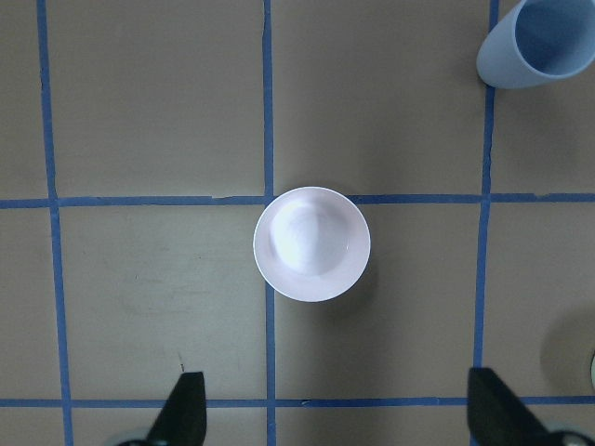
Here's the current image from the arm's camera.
What depth would a depth sensor at the camera report for point [541, 366]? Give it in meters. Reply in plain English. Answer: The camera is 0.50 meters from point [541, 366].
Looking at this photo, would you say point [507, 423] is nearer to the camera than point [536, 29]? Answer: yes
How far from the camera would you say point [149, 71] is? Give it in meters. Reply in plain English. Answer: I'd estimate 0.46 meters.
Camera distance of point [512, 278]? Give it in meters. Reply in plain English. Answer: Approximately 0.49 meters.
Give me the range from the camera to point [346, 98]. Give it in meters. Reply in plain English. Answer: Roughly 0.46 meters.
What's the range from the camera to point [125, 199]? Give it in meters. Reply in plain English. Answer: Estimated at 0.48 meters.
What's the as-the-crow-flies distance from point [541, 366] to point [512, 278]? Give it in meters. Reply in plain English. Answer: It comes to 0.11 meters.
